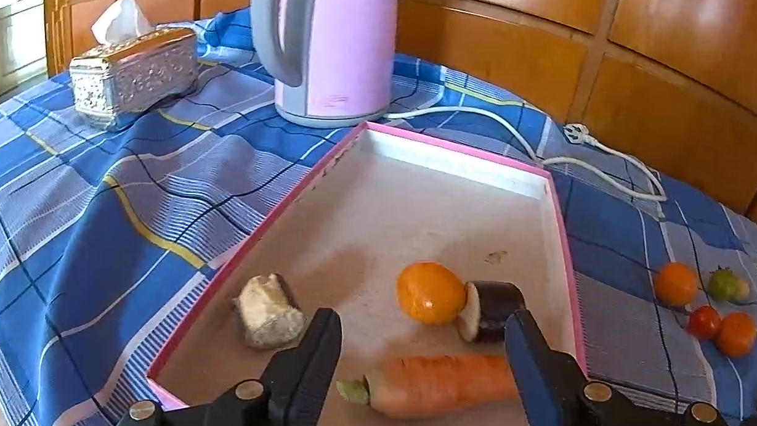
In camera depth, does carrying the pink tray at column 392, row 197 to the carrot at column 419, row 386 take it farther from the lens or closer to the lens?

Closer

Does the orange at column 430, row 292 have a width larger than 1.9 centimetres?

Yes

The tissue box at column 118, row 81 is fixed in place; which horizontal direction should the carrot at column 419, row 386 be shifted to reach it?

Left

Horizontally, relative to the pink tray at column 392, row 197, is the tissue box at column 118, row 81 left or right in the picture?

Left

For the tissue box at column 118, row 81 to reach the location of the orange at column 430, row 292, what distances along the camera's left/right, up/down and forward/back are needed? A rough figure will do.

Right: 37 centimetres; down: 20 centimetres; back: 13 centimetres

